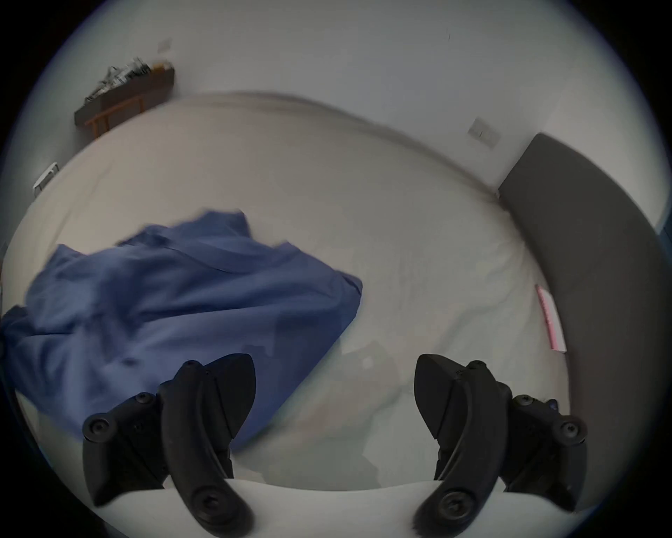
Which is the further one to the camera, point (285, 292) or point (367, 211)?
point (367, 211)

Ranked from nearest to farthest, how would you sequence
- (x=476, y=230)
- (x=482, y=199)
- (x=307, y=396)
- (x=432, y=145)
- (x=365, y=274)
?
1. (x=307, y=396)
2. (x=365, y=274)
3. (x=476, y=230)
4. (x=482, y=199)
5. (x=432, y=145)

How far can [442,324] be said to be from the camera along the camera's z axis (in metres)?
0.228

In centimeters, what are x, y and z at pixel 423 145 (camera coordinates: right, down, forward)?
(44.9, -63.7, 82.7)

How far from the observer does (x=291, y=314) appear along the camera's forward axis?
0.550ft

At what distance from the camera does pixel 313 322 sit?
0.174m

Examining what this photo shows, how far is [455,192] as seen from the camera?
539mm

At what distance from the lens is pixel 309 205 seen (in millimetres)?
292

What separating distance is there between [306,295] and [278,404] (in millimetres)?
101

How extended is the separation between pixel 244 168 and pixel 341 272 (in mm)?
273

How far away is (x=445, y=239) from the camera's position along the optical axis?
34.6 cm

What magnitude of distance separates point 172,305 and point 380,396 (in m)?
0.213

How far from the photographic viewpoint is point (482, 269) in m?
0.334

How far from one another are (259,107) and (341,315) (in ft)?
2.812

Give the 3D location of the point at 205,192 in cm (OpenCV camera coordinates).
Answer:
(-20.7, -12.2, 25.5)

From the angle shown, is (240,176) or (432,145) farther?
(432,145)

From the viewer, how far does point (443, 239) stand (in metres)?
0.345

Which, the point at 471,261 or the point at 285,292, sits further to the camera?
the point at 471,261

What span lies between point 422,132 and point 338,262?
98.8cm

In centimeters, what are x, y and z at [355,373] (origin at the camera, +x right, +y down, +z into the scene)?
(1.8, 9.8, 17.0)

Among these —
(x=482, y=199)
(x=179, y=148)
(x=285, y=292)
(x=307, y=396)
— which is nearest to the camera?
(x=307, y=396)

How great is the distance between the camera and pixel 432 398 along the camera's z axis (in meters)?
0.079

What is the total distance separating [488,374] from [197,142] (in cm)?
61.0
